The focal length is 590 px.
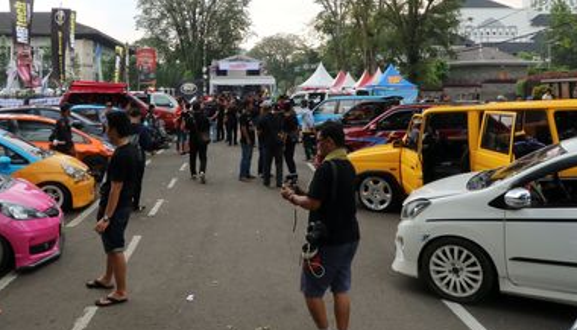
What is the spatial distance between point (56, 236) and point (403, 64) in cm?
3355

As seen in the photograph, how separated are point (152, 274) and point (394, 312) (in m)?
2.59

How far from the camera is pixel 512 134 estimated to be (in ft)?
26.7

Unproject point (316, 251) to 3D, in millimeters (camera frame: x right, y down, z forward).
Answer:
(185, 588, 4103)

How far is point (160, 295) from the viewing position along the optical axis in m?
5.68

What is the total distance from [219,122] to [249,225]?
14.3 meters

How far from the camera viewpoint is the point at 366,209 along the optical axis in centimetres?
1003

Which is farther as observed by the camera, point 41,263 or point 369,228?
point 369,228

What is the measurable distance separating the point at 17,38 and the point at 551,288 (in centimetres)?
2777

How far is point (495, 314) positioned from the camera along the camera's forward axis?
5365 mm

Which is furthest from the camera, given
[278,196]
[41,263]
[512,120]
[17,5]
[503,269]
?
[17,5]

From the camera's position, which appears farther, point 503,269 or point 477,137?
point 477,137

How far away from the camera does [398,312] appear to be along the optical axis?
536 cm

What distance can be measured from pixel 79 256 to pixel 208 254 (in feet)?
5.07

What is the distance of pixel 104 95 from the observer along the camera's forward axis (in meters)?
19.4

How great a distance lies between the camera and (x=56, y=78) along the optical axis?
31.4 metres

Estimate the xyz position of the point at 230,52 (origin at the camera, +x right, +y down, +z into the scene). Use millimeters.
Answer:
(-6299, -12034, 62430)

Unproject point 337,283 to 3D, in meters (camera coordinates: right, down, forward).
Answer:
(0.34, 0.83, 4.27)

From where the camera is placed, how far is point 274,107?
12.2 m

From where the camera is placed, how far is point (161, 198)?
36.2ft

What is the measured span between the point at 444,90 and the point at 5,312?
131ft

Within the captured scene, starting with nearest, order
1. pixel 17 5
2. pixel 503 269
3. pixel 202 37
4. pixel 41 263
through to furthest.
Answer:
pixel 503 269 → pixel 41 263 → pixel 17 5 → pixel 202 37

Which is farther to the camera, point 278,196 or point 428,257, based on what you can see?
point 278,196
